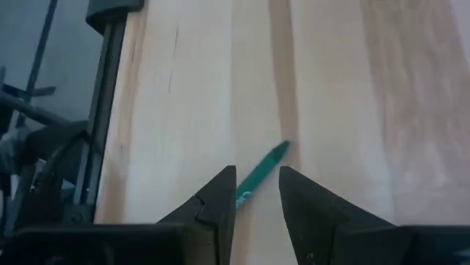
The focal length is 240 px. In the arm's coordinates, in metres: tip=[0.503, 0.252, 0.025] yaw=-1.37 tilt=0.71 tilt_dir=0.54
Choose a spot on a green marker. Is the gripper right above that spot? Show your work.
Green marker: pixel (247, 188)
Spot straight below the gripper: (267, 181)
Offset right in the image ~ -0.012 m
Offset up in the image ~ -0.004 m
Image right, in the arm's axes = (cos(yaw), sin(yaw)) = (cos(-1.37), sin(-1.37)) = (0.199, -0.980)
Image up, in the arm's axes = (-sin(yaw), cos(yaw)) = (0.980, 0.199)
Move = offset right * image right + offset up * image up = -0.012 * (0.199, -0.980) + (-0.004) * (0.980, 0.199) = (-0.006, 0.011) m
Target = tip + move = (0.503, 0.252) + (-0.006, 0.011) = (0.497, 0.263) m
Distance to move = sqrt((-0.006)**2 + 0.011**2) = 0.013 m
Lined up (within 0.02 m)? 0.013 < 0.02, so yes
